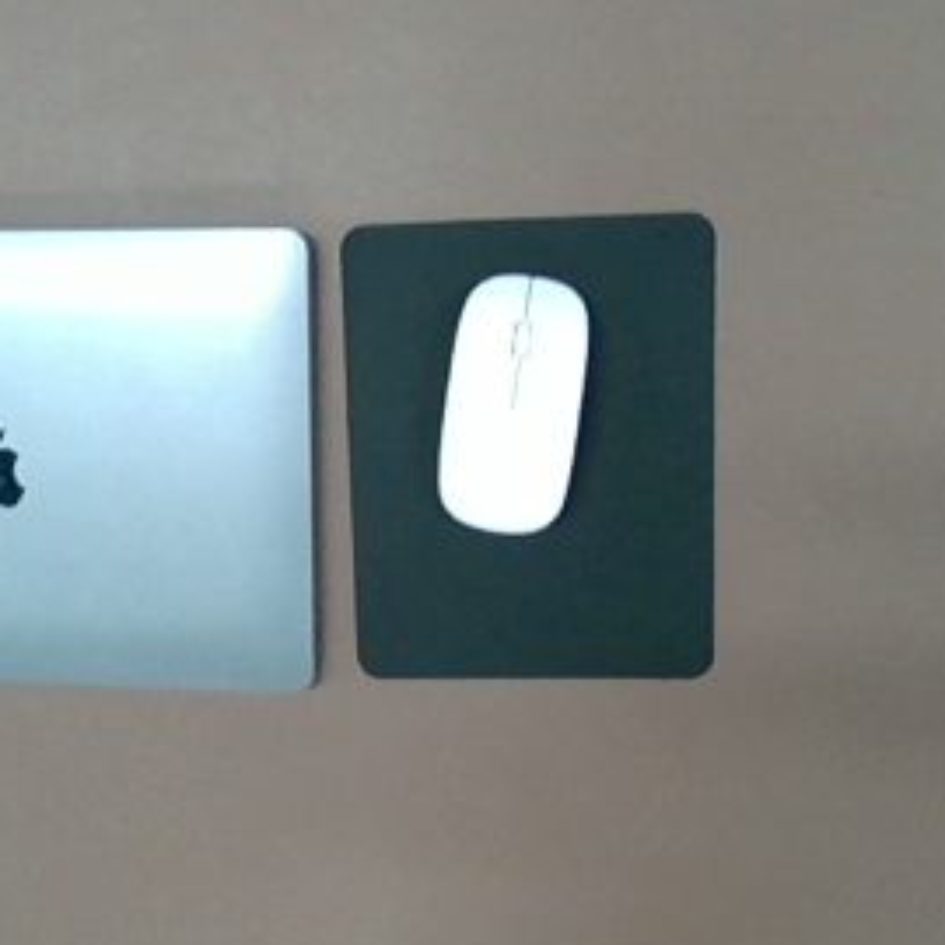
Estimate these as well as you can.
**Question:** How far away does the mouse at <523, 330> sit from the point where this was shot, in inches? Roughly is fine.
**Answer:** 23 inches

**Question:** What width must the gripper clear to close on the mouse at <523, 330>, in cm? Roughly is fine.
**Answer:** 6 centimetres

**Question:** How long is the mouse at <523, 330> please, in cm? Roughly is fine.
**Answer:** 12 centimetres

